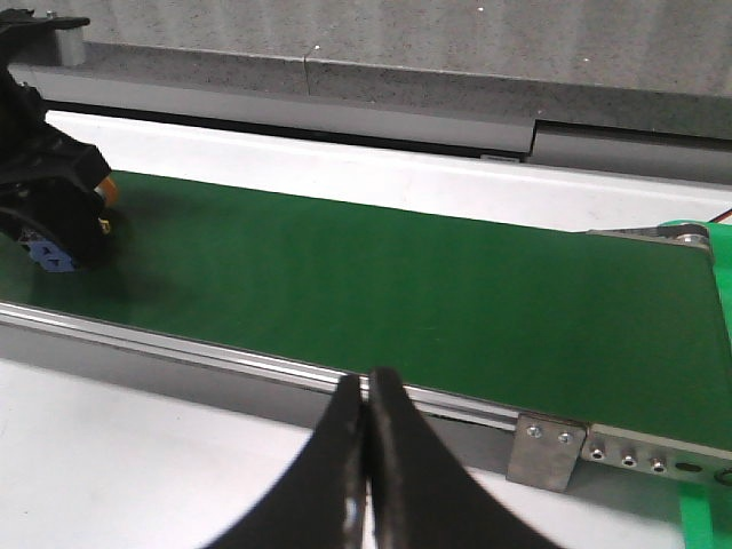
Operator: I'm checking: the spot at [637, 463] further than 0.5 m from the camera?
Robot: no
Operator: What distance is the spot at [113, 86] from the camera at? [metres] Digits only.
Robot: 0.651
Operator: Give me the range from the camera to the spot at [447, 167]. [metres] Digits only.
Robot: 0.580
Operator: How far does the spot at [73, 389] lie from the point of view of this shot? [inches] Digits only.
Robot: 15.8
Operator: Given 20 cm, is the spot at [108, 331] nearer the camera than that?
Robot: no
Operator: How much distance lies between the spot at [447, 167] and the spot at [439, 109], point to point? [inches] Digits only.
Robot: 2.5
